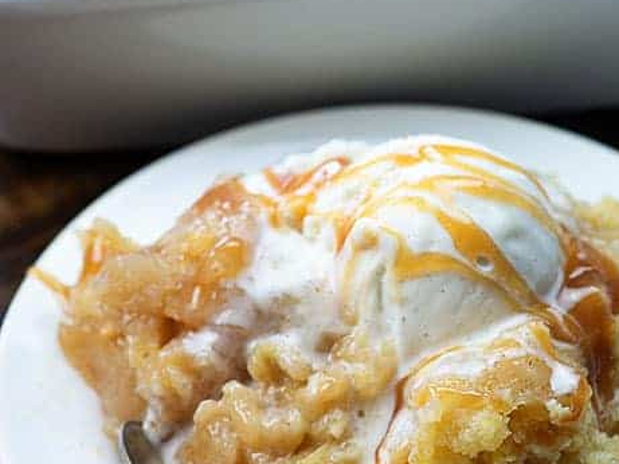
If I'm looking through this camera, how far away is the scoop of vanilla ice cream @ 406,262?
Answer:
0.529 m.
